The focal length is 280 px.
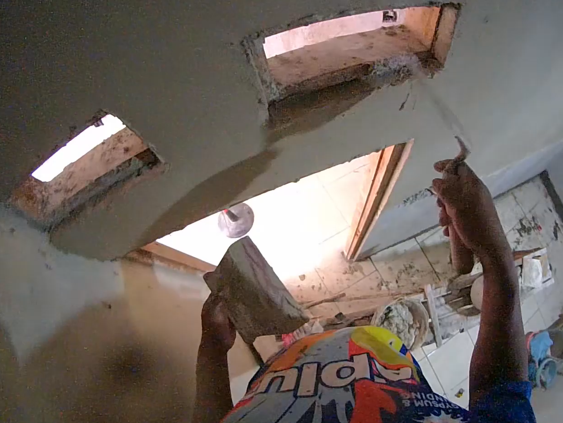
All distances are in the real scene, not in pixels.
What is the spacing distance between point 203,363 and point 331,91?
517 millimetres

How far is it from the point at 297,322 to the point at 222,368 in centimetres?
17.3

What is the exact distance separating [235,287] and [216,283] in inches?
1.49

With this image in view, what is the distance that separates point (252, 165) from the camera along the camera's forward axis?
50.7 centimetres

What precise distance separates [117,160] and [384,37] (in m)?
0.522

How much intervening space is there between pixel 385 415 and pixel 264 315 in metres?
0.344

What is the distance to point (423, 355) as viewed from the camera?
71.22 inches

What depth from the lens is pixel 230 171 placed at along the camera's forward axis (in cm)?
50.0

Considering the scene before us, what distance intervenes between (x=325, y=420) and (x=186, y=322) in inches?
30.09

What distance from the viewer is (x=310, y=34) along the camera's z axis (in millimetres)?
1615

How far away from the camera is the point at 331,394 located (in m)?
0.247

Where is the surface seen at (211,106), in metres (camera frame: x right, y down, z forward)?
(-0.091, -0.137, 0.338)

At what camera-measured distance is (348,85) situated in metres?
0.421

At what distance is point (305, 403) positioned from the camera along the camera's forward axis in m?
0.240

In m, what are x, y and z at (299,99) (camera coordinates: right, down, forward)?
(0.027, -0.179, 0.422)

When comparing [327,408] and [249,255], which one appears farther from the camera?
[249,255]

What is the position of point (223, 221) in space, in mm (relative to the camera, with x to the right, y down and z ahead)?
(-526, 85, 2486)

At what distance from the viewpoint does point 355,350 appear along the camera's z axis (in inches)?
13.58

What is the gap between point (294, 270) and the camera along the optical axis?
2399 mm
